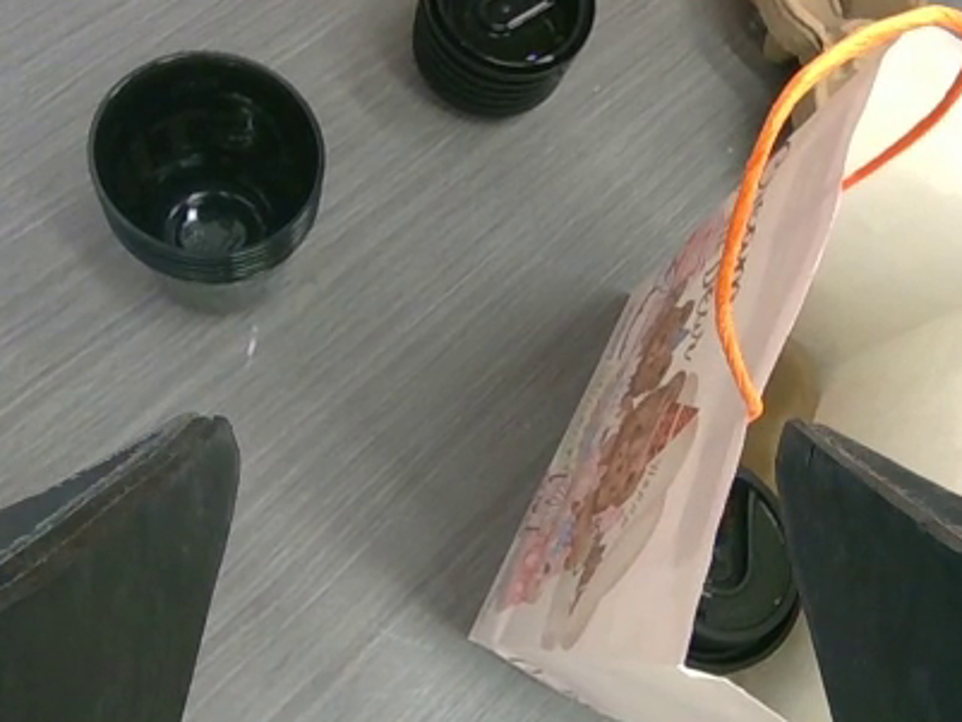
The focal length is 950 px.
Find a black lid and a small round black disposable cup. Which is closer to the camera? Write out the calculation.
Black lid: pixel (749, 603), depth ≈ 36.9 cm
Small round black disposable cup: pixel (205, 152), depth ≈ 42.5 cm
Compare the depths: 36.9 < 42.5
Answer: black lid
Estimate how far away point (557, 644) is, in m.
0.32
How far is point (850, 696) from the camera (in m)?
0.12
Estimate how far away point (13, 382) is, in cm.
43.9
